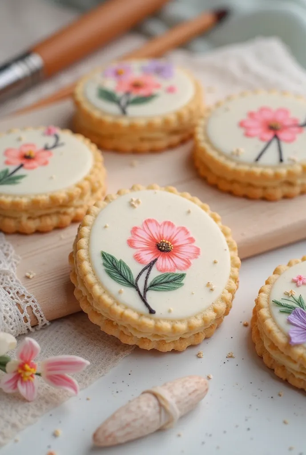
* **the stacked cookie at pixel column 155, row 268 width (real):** 2.5 inches
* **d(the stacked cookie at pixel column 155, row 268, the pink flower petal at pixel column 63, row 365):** 2.0 inches
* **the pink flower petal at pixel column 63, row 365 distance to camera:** 11.9 inches
